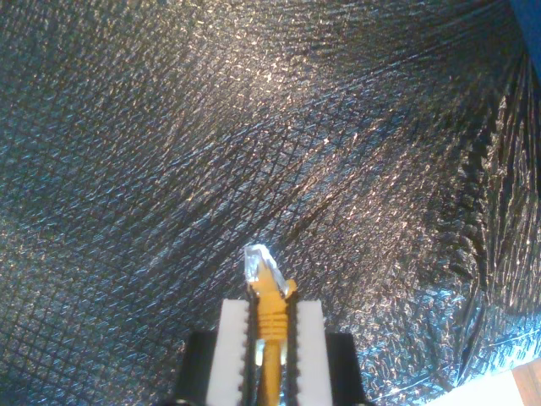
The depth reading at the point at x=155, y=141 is thirty-six centimetres.
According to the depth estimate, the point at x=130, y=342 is thirty-six centimetres from the camera.
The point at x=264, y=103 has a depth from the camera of thirty-six centimetres.
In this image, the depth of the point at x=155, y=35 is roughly thirty-six centimetres.
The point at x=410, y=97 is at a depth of thirty-five centimetres.
